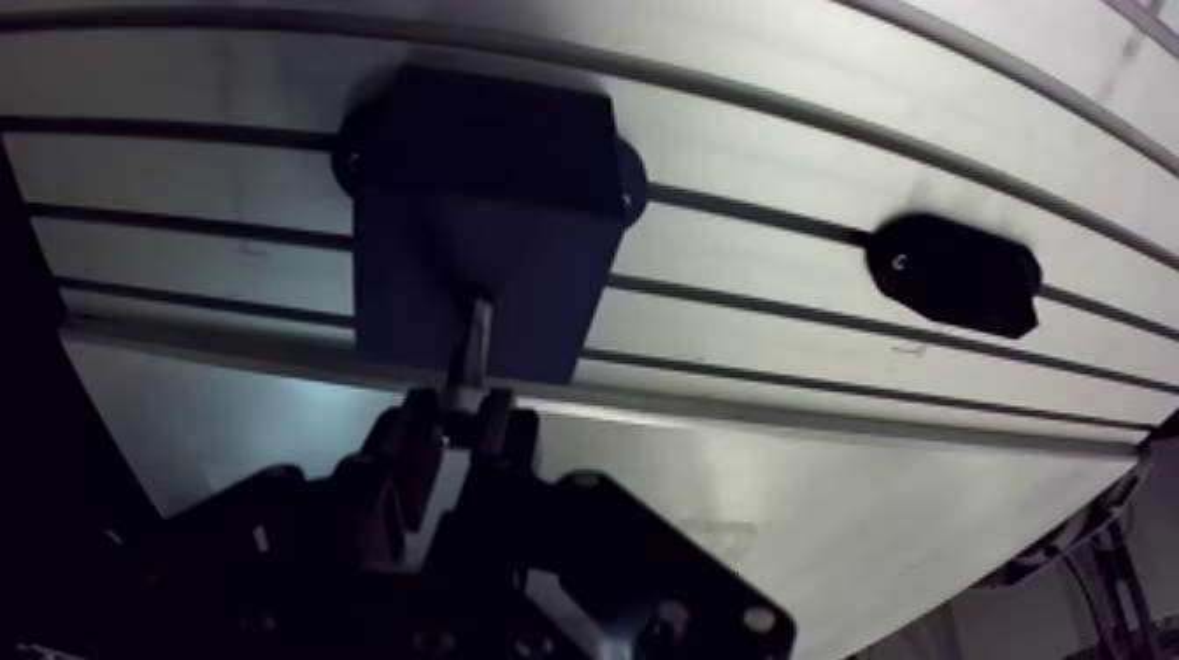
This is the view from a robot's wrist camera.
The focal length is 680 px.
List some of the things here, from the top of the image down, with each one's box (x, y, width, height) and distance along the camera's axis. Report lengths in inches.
dark blue box: [346, 67, 282, 316]; 7.0 in
black plastic part: [867, 212, 175, 127]; 10.3 in

